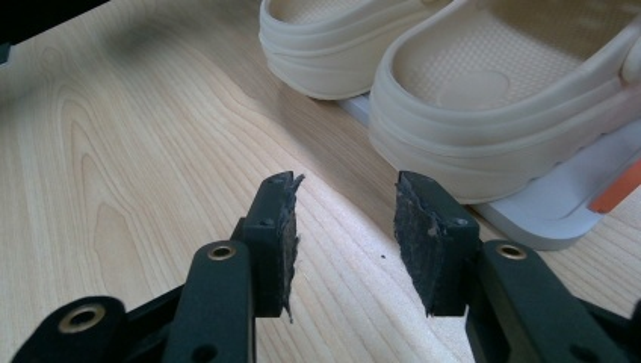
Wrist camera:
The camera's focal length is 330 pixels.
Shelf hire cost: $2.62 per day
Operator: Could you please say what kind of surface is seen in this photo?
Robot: A light wood-grain surface
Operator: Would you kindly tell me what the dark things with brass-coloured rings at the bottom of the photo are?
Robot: They are the jaws of the gripper.
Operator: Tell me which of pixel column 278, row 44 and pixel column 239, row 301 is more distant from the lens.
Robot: That's pixel column 278, row 44.
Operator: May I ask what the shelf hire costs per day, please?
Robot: $2.62 per day
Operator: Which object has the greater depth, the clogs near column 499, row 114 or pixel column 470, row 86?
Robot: Pixel column 470, row 86 is more distant.
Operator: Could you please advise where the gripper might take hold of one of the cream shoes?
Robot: By its raised rim
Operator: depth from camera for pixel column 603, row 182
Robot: Estimated at 15.6 centimetres.
